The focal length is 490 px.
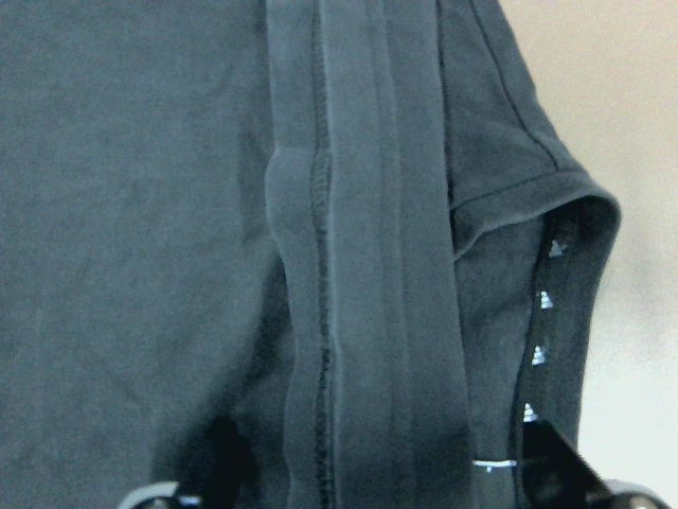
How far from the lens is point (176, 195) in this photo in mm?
149

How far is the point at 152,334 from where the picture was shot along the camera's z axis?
0.451 ft

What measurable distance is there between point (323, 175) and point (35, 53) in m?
0.10

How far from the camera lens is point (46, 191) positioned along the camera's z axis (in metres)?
0.14

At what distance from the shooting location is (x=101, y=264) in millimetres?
140

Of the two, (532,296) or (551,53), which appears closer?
(532,296)

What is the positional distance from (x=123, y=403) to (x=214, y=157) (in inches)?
3.01

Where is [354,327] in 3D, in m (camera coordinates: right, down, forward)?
(0.004, 0.019, 0.124)

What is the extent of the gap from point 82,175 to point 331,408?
9.9 cm

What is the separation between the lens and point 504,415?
0.15 metres

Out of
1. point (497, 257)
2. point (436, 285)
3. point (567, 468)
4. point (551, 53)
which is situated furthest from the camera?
point (551, 53)

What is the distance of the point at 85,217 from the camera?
0.14m

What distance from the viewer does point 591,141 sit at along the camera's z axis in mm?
209

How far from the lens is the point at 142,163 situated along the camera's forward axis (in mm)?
149

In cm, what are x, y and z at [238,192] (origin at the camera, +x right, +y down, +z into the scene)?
(-3.2, -1.9, 15.3)

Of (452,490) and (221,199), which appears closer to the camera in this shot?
(452,490)

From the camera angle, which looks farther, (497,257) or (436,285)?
(497,257)

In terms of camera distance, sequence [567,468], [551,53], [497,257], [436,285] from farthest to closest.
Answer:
[551,53] > [497,257] > [436,285] > [567,468]

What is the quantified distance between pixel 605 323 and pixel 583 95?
0.328ft

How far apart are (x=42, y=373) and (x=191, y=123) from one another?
0.08 m

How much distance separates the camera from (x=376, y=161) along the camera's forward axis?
0.14m

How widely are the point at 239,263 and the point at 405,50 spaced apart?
0.08m

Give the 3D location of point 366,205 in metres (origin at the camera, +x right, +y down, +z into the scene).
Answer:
(0.007, -0.013, 0.132)
